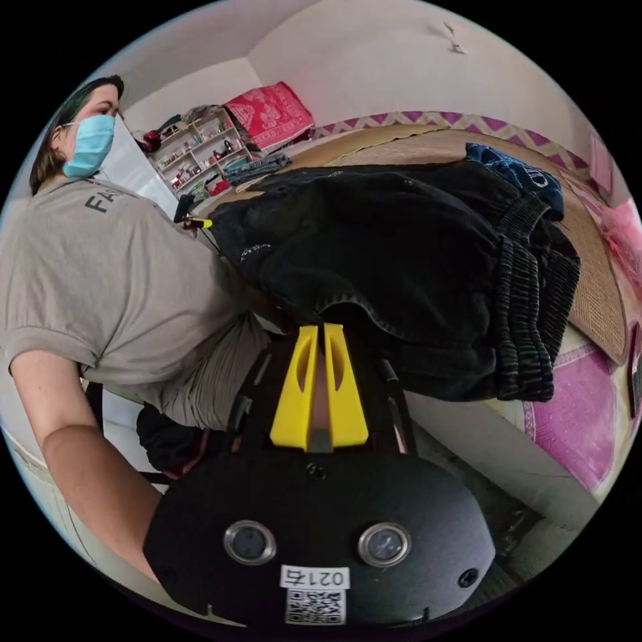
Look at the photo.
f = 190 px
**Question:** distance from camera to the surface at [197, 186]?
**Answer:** In camera coordinates, the surface at [197, 186] has a depth of 1.96 meters.

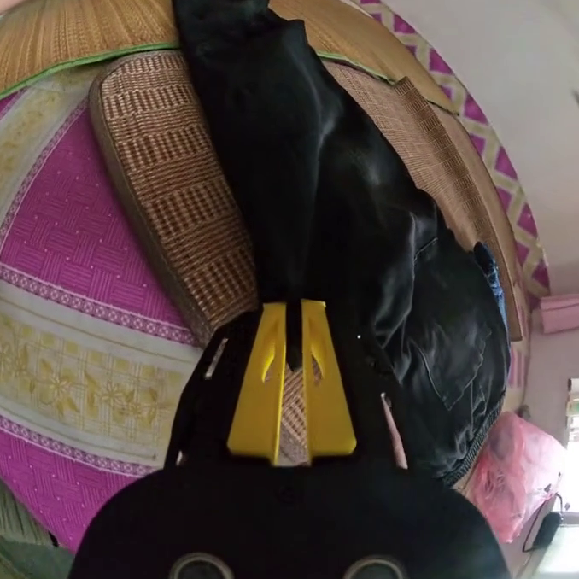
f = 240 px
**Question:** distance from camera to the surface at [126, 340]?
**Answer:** In camera coordinates, the surface at [126, 340] has a depth of 0.14 meters.

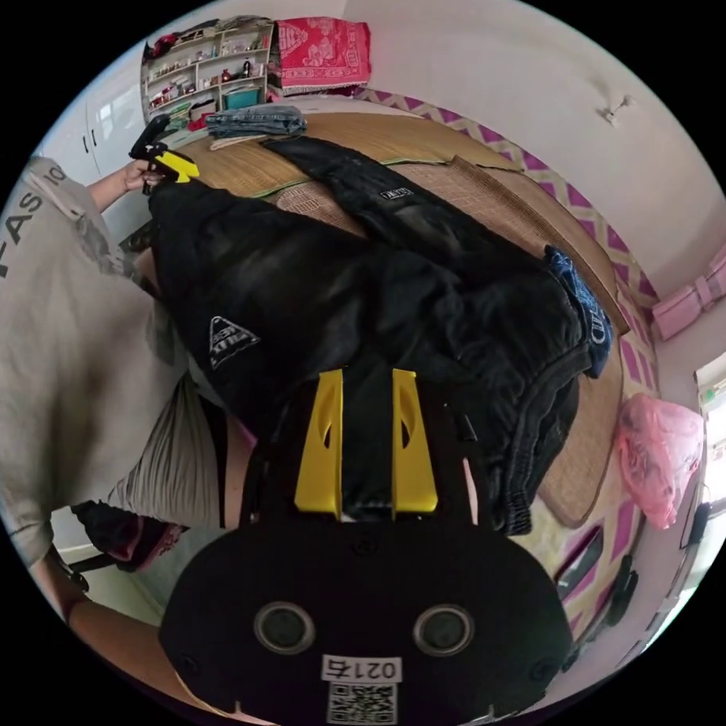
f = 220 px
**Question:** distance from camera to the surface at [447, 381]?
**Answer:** In camera coordinates, the surface at [447, 381] has a depth of 0.29 meters.

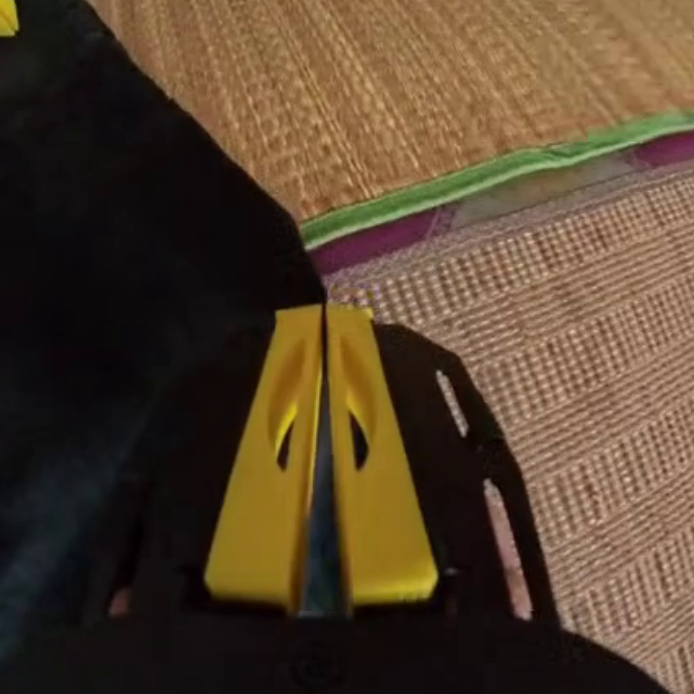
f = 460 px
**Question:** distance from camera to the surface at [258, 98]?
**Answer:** In camera coordinates, the surface at [258, 98] has a depth of 0.31 meters.

